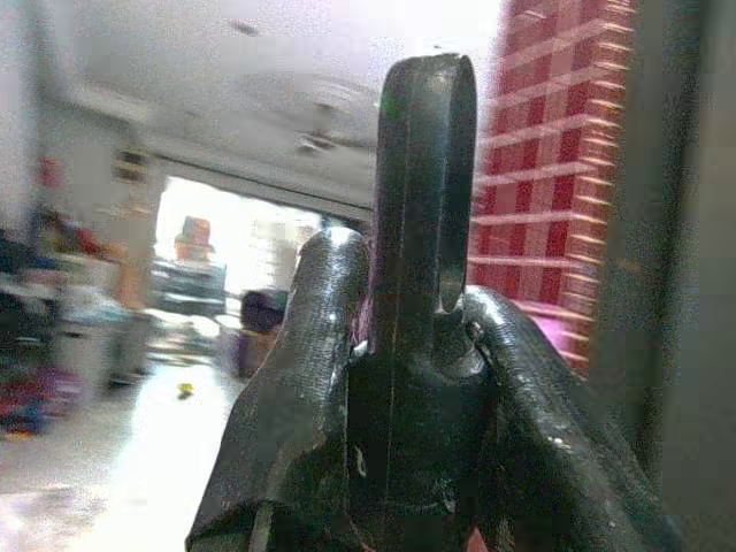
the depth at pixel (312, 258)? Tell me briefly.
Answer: Close to 0.08m.
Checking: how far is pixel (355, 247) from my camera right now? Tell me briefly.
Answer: Looks like 0.08m.
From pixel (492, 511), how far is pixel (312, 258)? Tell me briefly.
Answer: Approximately 0.05m.
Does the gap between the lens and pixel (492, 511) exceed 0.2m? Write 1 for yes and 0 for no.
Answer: 0
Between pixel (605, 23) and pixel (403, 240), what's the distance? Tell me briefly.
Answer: 0.73m or so.
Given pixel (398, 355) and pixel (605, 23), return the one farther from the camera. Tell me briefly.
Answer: pixel (605, 23)
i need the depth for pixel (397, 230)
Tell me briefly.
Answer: Pixel (397, 230) sits about 0.07m away.
